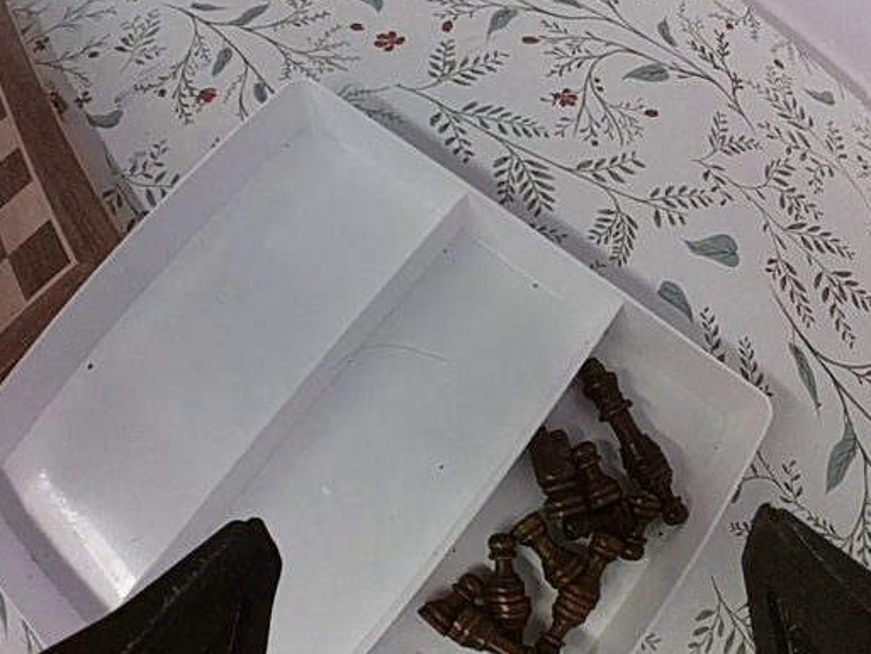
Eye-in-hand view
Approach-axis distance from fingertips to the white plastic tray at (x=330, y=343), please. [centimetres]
About 14.1 centimetres
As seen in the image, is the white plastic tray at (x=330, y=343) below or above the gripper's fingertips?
Above
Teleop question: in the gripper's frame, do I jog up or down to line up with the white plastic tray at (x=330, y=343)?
Down
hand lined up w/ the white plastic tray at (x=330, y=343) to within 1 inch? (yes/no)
No
